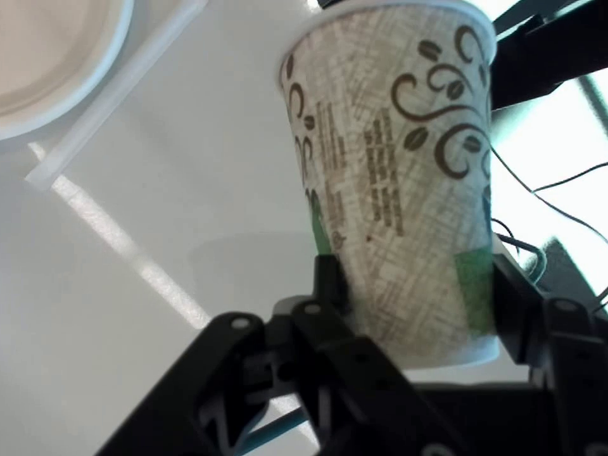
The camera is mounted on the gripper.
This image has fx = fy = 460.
- Which is farther away in this picture, the point at (538, 78) or the paper-looking cup at (388, 190)?
1: the paper-looking cup at (388, 190)
2: the point at (538, 78)
- 2
- Is the point at (315, 33) nearer to the point the photo was taken from than the point at (520, 211)?
1: Yes
2: No
- 1
- How far is the point at (544, 40) from me, looking through this camera?
1: 33.9 centimeters
2: 103.9 centimeters
3: 59.4 centimeters
4: 19.4 centimeters
- 3
- From the camera's point of view, is the point at (548, 392) or the point at (161, 271) farther away?
1: the point at (161, 271)
2: the point at (548, 392)
- 1
- Estimate the camera's range to the point at (350, 236).
1: 15.1 centimeters
2: 68.7 centimeters
3: 7.1 centimeters
4: 32.2 centimeters
- 1
- What distance is there between the point at (520, 211) and the paper-looking cup at (388, 190)?
1: 206.1 centimeters
2: 69.9 centimeters
3: 40.7 centimeters
4: 120.0 centimeters
- 4
